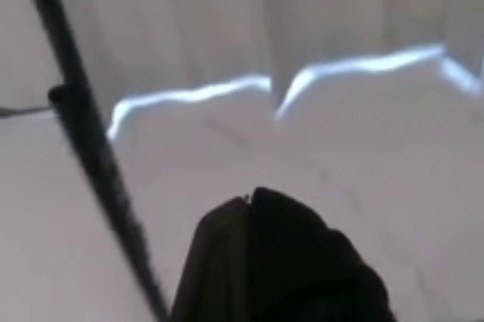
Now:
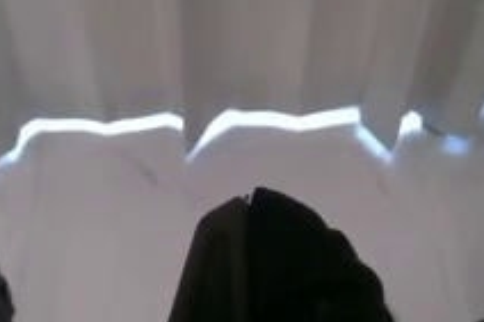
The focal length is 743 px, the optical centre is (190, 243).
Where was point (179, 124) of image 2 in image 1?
[265, 81]
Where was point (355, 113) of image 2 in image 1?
[438, 46]
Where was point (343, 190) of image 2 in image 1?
[438, 127]
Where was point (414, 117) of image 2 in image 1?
out of view
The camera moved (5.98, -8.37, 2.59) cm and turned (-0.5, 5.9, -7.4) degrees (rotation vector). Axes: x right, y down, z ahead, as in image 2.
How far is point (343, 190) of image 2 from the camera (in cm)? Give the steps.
In image 1: (438, 127)
Lens distortion: small
Without the rotation = (438, 127) rotated by (0.5, -5.9, 7.4) degrees = (369, 151)
Parallax in y = 151 - 190 = -39 px
Pixels from centre = 151 - 243 = -92 px
Depth = (focal length * move down - pixels from centre * move ahead) / parallax = (743 * (-8.37) - (-92) * 2.59) / (-39) = (-6218.91 - (-238.28)) / (-39) = -5980.63 / (-39) = 153.3 cm
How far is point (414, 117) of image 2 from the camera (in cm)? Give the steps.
In image 1: out of view, so can't triangulate
Estimated depth: about 160.0 cm
